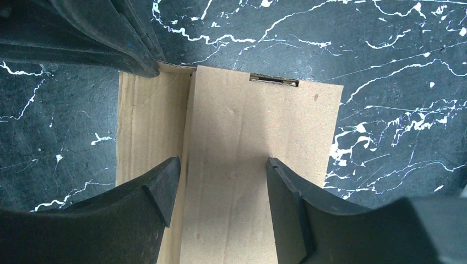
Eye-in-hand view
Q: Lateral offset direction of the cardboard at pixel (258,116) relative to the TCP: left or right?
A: Right
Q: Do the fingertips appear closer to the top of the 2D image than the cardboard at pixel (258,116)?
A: No
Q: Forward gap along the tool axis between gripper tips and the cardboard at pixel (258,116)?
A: Approx. 0.7 inches
